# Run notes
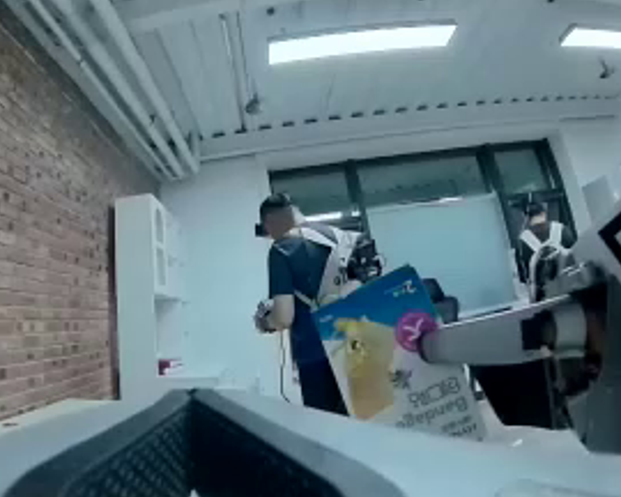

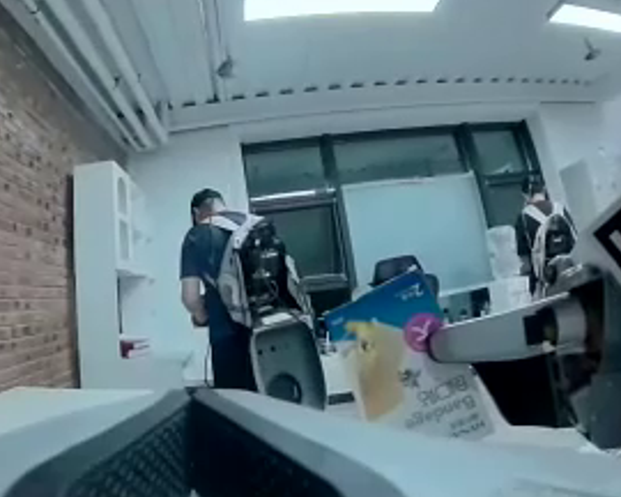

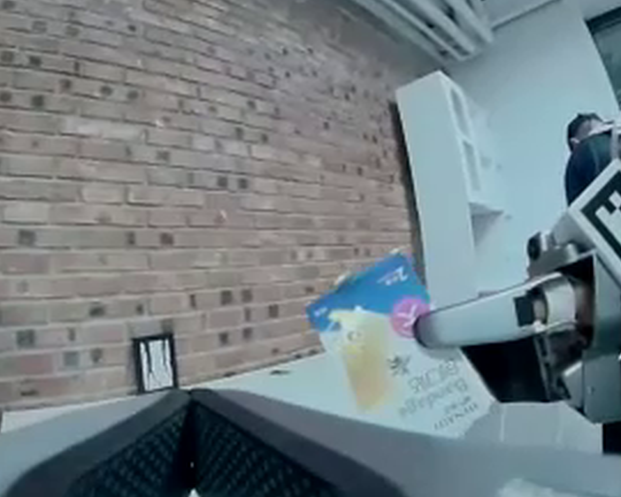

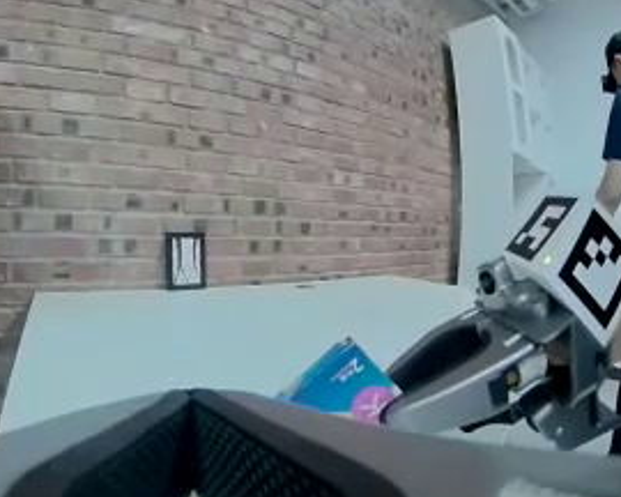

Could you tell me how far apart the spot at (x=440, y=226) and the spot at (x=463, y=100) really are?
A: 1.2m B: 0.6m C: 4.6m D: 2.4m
B
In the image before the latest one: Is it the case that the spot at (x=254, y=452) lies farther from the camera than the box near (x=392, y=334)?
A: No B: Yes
A
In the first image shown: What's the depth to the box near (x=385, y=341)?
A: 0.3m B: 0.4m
A
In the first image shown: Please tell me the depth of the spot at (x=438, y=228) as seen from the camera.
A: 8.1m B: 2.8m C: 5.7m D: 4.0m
D
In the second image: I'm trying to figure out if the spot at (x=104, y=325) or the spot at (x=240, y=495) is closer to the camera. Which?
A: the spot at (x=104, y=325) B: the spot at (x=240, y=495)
B
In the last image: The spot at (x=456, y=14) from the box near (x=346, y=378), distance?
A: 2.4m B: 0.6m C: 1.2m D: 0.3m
A
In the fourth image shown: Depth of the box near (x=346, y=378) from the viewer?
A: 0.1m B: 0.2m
B
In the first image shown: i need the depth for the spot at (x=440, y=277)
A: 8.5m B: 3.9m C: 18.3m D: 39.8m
B
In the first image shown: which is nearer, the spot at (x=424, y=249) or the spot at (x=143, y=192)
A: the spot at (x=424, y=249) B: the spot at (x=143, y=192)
B
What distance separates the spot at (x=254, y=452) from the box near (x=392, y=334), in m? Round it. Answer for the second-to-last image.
0.2m.
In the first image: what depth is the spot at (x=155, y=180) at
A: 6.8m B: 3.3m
B
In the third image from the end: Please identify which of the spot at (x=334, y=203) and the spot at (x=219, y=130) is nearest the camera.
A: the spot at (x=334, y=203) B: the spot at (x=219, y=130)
B
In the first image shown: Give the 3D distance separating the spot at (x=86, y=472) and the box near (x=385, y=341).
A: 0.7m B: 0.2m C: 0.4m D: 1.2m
B
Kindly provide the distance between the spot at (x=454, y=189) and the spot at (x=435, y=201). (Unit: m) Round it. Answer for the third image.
0.1m.
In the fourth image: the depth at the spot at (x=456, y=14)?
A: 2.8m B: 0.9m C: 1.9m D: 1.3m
C
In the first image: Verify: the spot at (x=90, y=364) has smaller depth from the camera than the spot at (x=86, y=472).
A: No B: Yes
A
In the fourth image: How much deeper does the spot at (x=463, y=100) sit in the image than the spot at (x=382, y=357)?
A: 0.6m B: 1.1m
B
